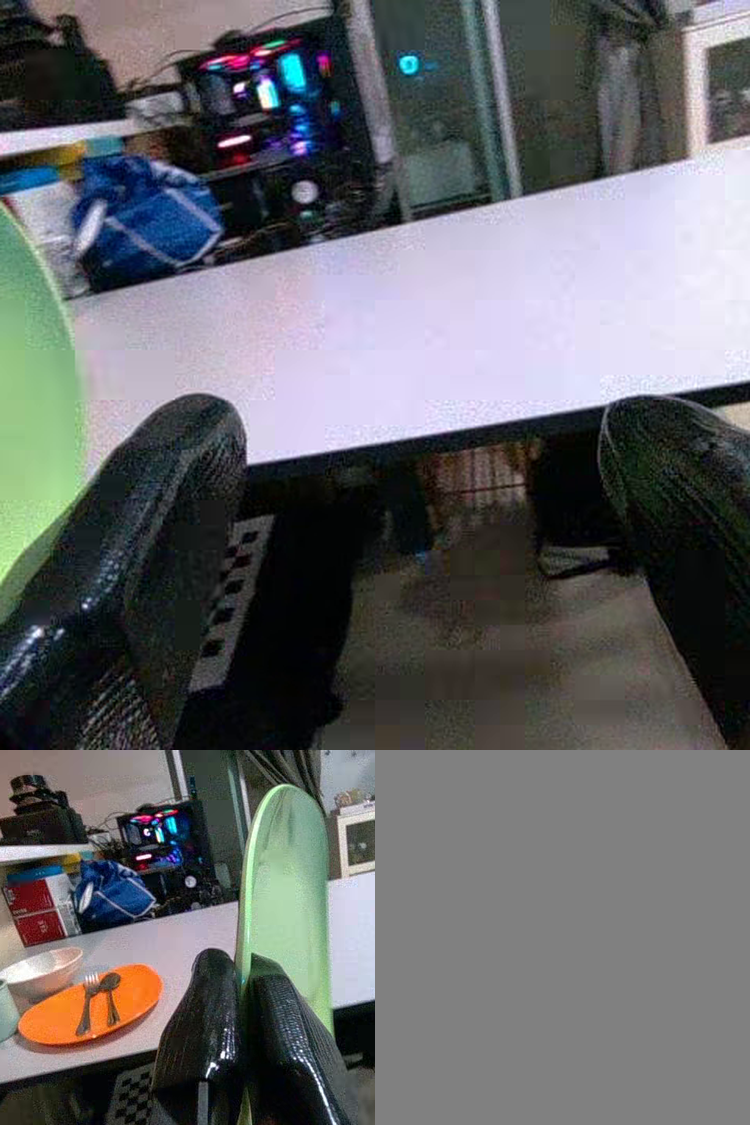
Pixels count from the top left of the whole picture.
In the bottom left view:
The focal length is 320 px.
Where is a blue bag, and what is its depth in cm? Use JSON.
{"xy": [110, 894], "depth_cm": 110.3}
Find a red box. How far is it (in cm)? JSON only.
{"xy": [35, 918], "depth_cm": 103.5}
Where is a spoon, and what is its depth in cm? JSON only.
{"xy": [111, 981], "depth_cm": 56.2}
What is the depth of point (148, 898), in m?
1.137
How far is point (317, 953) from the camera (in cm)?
20.6
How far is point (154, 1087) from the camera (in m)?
0.060
